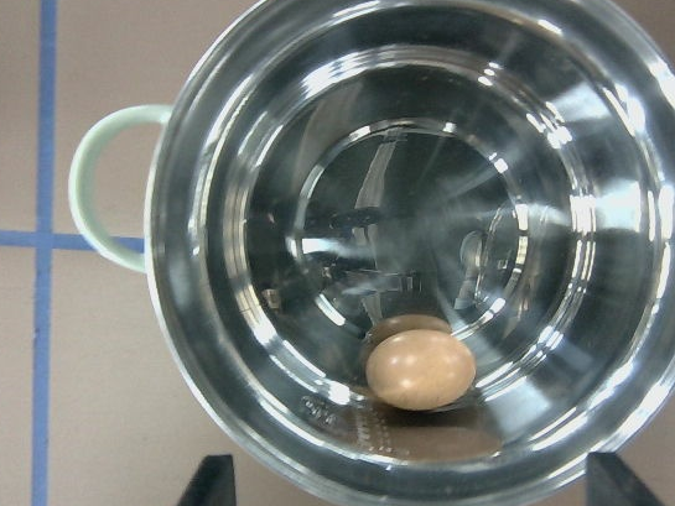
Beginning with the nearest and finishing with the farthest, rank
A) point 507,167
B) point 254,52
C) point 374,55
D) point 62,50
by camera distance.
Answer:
1. point 254,52
2. point 374,55
3. point 507,167
4. point 62,50

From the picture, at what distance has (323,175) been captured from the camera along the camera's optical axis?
32.8 cm

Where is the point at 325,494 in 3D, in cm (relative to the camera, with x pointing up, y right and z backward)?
(-10.4, -0.5, -24.6)

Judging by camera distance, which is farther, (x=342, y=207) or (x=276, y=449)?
(x=342, y=207)

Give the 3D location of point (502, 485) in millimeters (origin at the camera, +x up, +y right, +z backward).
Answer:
(-104, 73, -252)

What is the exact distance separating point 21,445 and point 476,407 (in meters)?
0.290

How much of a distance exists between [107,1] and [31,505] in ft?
1.066

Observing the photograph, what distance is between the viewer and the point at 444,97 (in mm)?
316

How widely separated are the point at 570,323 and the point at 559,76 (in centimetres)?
13.2

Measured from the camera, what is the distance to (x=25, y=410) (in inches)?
14.76

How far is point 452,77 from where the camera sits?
30.6cm

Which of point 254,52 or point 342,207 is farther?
point 342,207

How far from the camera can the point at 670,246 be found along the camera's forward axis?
253 millimetres

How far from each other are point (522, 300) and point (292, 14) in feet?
0.663

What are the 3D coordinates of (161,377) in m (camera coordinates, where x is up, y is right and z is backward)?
(-0.081, -0.113, -0.374)

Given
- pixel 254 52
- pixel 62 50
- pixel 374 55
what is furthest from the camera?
pixel 62 50

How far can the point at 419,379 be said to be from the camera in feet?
0.982

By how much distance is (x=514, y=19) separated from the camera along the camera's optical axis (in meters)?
0.244

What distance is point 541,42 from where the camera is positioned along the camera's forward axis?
252 millimetres

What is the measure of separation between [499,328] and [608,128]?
127 millimetres

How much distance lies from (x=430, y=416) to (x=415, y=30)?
19.7cm

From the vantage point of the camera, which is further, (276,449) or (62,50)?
(62,50)

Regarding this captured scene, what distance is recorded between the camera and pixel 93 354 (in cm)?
37.3
